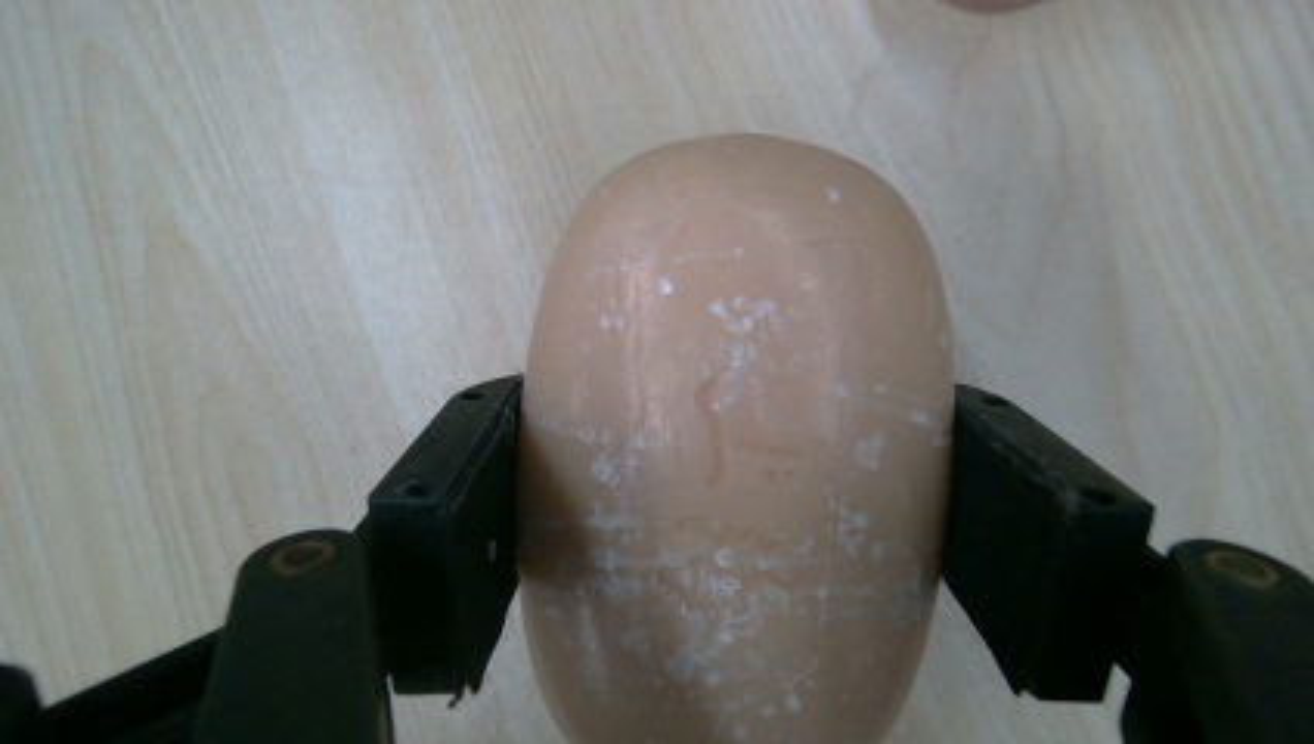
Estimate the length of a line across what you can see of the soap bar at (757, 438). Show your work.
Physical size ≈ 5.0 cm
Edges: (522, 438), (949, 438)
Size in the image = 949 − 522 = 427 px
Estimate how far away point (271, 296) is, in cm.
14.5
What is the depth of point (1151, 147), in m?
0.138
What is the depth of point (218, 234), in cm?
14.6
